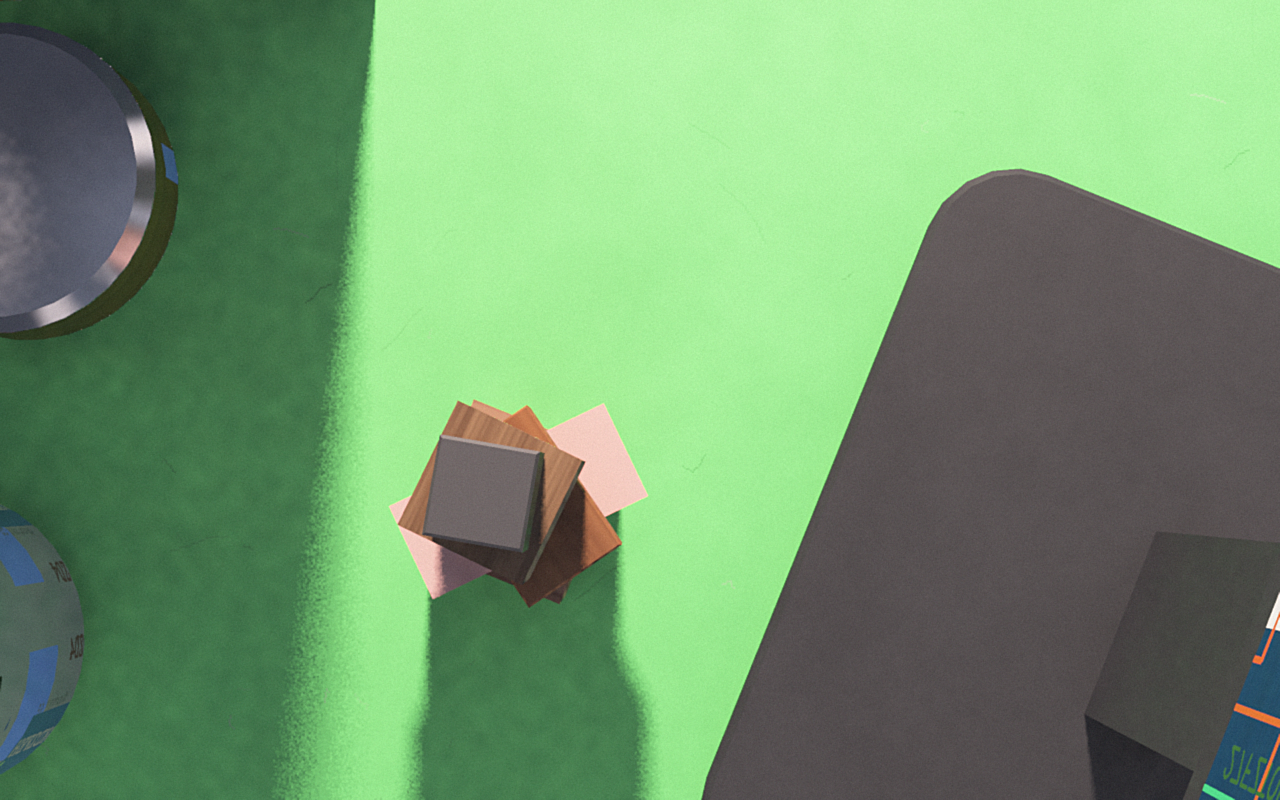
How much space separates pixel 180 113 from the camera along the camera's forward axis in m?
0.56

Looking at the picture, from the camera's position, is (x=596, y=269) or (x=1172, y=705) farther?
(x=596, y=269)

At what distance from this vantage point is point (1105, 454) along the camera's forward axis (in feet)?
1.79

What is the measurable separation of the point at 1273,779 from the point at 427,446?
0.27 metres

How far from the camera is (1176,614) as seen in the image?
49.5 centimetres

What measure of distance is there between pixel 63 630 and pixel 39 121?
0.14m

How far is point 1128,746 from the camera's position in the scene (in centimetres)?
54.3

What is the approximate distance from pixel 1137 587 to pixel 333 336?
0.24 m

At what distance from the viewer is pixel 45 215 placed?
524mm

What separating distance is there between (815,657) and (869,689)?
0.69 inches

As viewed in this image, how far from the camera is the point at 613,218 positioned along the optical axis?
55.9 cm

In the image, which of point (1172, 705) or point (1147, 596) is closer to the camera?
point (1172, 705)

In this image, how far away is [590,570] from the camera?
55.5 cm

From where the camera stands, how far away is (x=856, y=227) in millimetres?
559

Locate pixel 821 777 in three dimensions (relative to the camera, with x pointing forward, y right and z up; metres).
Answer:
(0.543, 0.051, -0.105)

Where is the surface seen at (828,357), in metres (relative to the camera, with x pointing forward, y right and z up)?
(0.558, 0.054, 0.012)

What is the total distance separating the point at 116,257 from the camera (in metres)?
0.53

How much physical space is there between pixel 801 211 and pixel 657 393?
67 mm

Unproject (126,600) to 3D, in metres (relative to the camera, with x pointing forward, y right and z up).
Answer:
(0.555, -0.146, -0.057)

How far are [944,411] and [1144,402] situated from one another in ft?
0.18
